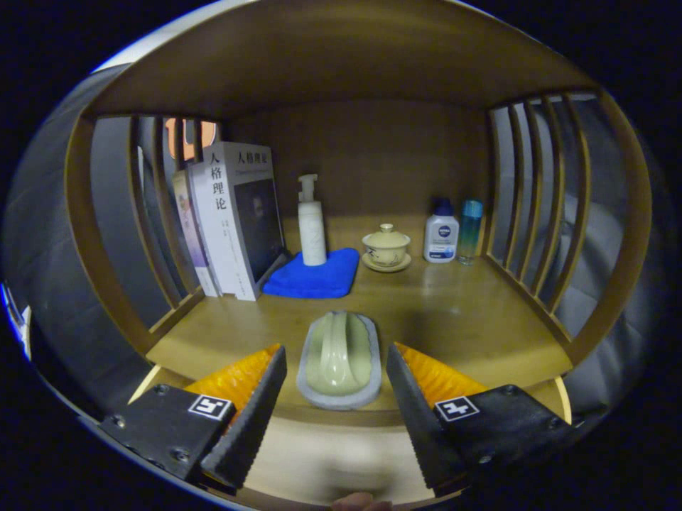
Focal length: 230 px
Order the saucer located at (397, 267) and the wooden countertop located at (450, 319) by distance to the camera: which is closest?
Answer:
the wooden countertop
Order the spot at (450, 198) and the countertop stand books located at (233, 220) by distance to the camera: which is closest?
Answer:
the countertop stand books located at (233, 220)
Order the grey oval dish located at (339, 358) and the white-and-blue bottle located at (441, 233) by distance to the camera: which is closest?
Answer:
the grey oval dish
